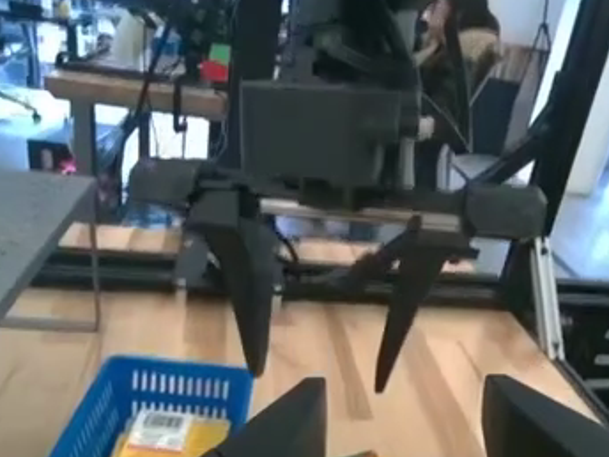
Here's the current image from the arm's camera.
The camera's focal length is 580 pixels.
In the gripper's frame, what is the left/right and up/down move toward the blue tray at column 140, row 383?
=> left by 18 centimetres and down by 16 centimetres
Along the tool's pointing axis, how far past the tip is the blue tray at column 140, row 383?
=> roughly 31 centimetres
